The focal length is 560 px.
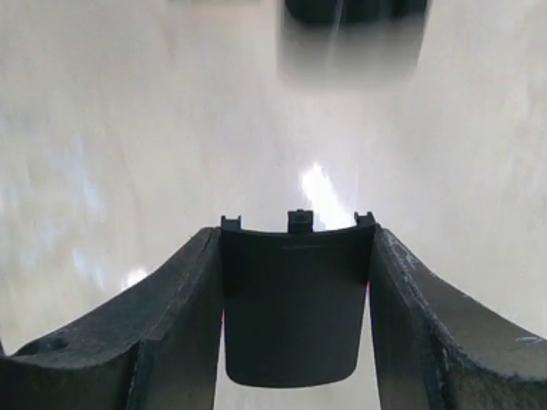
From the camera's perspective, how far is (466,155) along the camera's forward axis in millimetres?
315

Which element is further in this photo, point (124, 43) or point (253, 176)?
point (124, 43)

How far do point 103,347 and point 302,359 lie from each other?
0.313 feet

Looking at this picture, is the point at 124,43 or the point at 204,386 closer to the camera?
the point at 204,386

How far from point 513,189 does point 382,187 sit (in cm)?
7.2

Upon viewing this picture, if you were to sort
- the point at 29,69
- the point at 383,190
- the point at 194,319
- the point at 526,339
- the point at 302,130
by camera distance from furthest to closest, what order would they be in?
the point at 29,69
the point at 302,130
the point at 383,190
the point at 194,319
the point at 526,339

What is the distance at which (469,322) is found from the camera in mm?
84

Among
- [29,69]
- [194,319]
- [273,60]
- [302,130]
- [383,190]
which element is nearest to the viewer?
[194,319]

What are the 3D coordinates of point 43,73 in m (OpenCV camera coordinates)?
(-0.155, -0.089, 0.383)

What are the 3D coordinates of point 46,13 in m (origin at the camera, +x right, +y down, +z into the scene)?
(-0.163, -0.138, 0.403)

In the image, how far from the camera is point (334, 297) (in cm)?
15.4

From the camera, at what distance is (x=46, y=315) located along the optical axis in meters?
0.317

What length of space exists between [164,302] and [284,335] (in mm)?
68

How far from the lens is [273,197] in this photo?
0.323 meters

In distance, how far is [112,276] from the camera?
319 millimetres

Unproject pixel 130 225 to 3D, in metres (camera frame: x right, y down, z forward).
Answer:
(-0.082, 0.011, 0.330)

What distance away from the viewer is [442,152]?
318 mm

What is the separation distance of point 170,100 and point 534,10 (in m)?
0.241

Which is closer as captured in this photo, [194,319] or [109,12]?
[194,319]

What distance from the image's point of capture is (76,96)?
371 mm

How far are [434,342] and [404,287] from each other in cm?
2.5

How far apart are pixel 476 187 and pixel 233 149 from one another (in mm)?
142

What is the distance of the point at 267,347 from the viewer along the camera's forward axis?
0.159 m
